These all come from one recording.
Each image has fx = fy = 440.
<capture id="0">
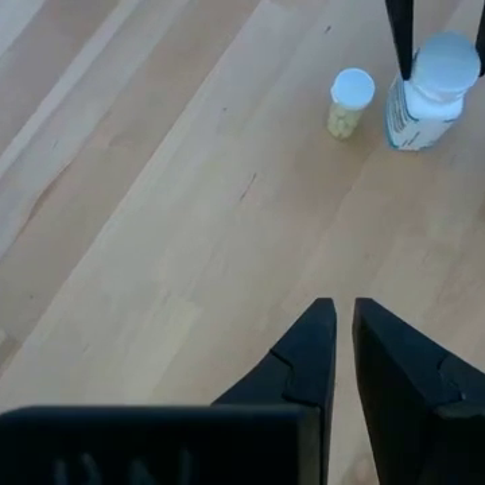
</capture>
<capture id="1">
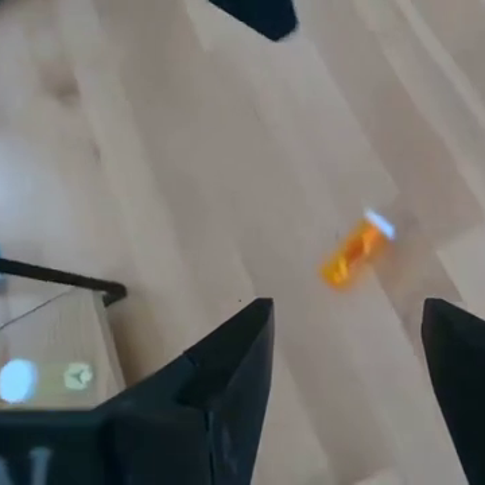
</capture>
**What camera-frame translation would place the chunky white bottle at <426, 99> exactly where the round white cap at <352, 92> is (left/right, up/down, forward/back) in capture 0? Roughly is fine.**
Left by 5 cm; up by 1 cm; forward by 0 cm

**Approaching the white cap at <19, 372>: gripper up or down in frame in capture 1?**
Down

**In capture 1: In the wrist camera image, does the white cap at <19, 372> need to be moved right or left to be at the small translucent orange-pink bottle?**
Right

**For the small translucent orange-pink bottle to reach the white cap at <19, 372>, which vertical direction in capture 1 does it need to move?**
Down

